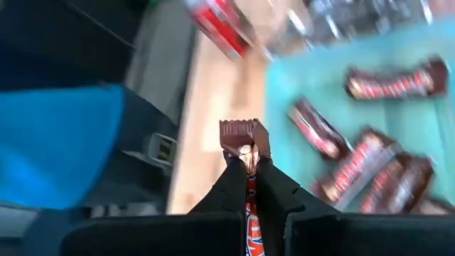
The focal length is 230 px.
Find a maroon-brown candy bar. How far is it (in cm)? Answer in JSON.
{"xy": [325, 139], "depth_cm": 26.6}
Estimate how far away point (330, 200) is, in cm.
24.4
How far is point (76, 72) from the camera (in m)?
1.856
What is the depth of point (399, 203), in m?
0.208
